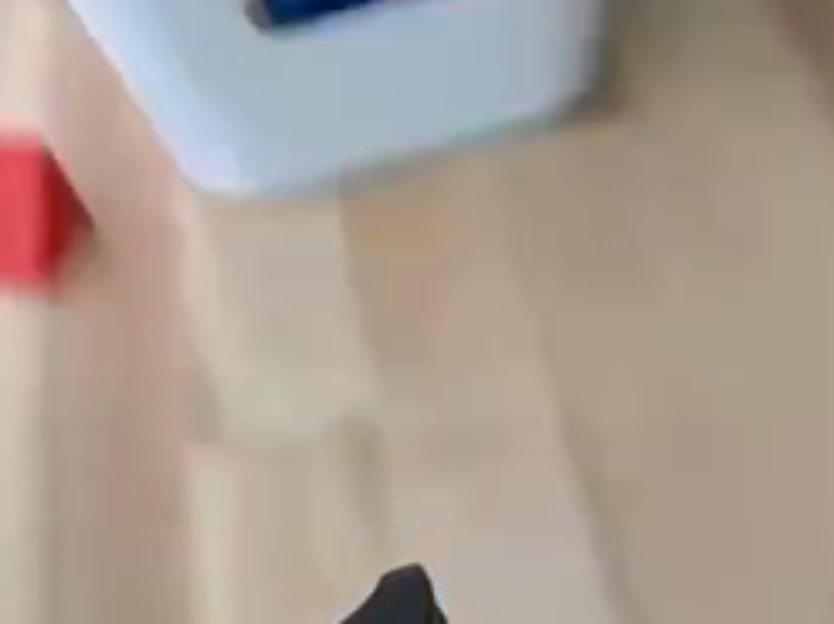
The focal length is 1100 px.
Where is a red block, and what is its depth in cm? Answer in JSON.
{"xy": [8, 208], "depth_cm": 28.5}
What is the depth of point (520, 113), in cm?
30.6
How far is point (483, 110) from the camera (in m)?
0.300
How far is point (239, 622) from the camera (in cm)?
23.6
